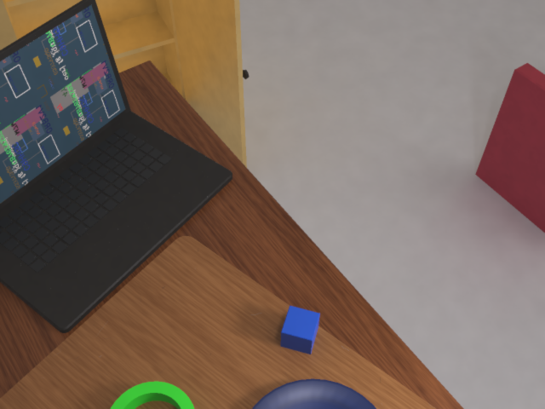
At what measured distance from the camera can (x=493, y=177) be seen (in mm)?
2078

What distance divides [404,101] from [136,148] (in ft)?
5.081

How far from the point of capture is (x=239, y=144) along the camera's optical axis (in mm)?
2008

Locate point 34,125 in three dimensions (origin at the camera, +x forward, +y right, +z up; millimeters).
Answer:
(928, -341, 113)

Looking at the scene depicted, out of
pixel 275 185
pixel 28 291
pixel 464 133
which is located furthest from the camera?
pixel 464 133

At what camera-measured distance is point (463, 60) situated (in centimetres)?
251.9

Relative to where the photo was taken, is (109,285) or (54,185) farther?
(54,185)

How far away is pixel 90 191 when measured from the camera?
96.1 centimetres

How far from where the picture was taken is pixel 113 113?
41.03 inches

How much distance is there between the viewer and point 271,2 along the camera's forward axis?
2751mm

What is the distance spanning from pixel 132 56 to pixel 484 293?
1.436 metres

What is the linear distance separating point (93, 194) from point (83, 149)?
0.097 m

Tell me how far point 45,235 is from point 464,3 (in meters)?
2.338

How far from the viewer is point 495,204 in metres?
2.073

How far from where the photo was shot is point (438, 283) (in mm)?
1889

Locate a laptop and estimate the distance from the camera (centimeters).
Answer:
(83, 171), 98.5 centimeters

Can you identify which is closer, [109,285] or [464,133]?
[109,285]

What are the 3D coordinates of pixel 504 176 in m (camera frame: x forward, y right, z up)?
(2.033, 0.728, 0.087)
